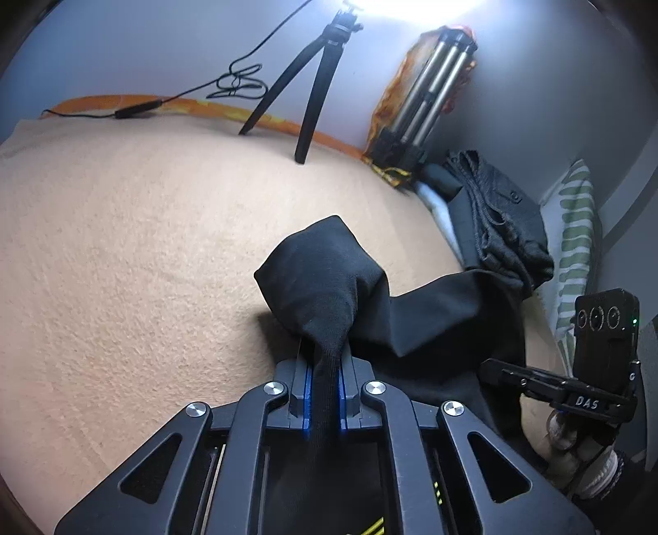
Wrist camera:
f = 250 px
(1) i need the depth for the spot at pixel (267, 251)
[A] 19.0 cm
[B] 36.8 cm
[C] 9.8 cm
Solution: [A]
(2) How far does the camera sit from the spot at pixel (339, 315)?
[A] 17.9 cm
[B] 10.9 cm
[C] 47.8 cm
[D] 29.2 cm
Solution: [B]
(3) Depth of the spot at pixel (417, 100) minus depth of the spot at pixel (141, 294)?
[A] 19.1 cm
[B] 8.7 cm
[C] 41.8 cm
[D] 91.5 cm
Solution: [A]
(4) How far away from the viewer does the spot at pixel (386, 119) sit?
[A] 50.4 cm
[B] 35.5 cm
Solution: [B]
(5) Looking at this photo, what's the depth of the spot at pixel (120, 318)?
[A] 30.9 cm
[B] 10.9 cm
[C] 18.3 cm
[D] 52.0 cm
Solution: [B]
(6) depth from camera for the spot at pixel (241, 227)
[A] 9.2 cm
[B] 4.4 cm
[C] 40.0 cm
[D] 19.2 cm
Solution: [D]
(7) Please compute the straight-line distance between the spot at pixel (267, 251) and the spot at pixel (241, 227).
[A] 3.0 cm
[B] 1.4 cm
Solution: [A]
